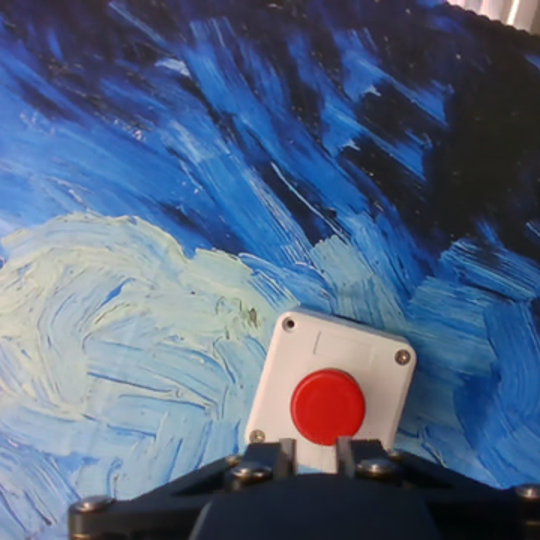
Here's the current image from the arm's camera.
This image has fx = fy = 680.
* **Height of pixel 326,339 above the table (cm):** 6.5
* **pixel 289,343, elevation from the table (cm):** 6.5
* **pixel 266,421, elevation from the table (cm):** 6.6
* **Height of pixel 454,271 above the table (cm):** 0.0
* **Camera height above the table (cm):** 39.4
